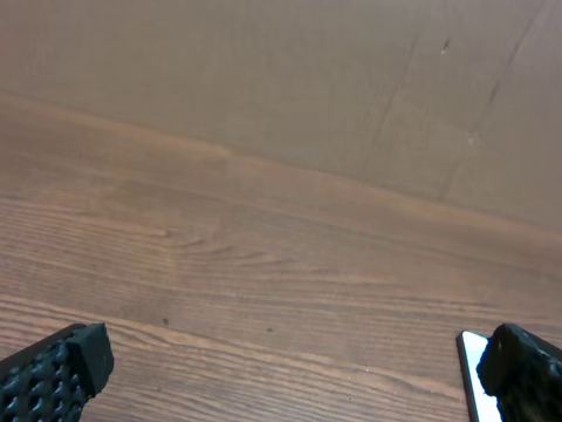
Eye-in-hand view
I need the approach-axis distance from the fingertips to the phone.
approx. 193 mm

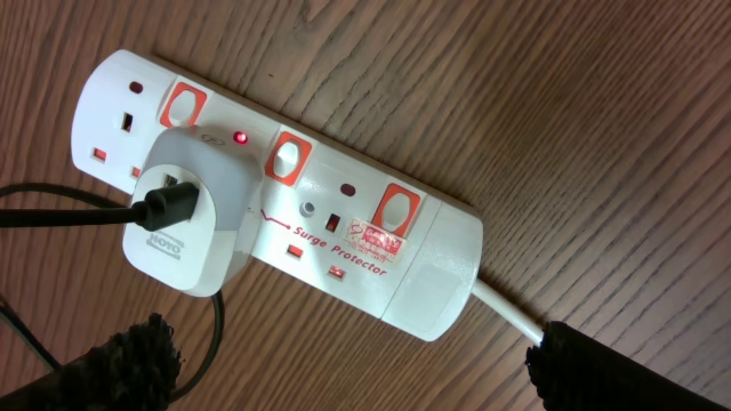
I need the approach-axis distance from the fingertips to the small red light at [240, 136].
approx. 94 mm

